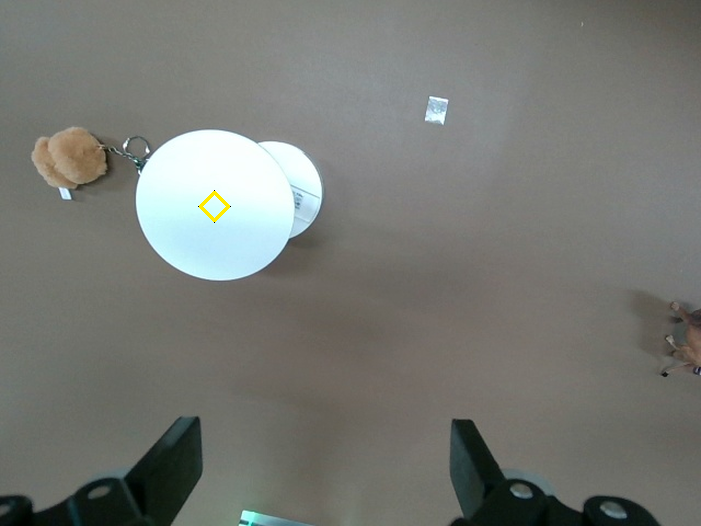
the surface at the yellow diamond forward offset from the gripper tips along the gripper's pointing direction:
17 centimeters
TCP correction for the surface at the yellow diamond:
10 centimeters left, 9 centimeters up
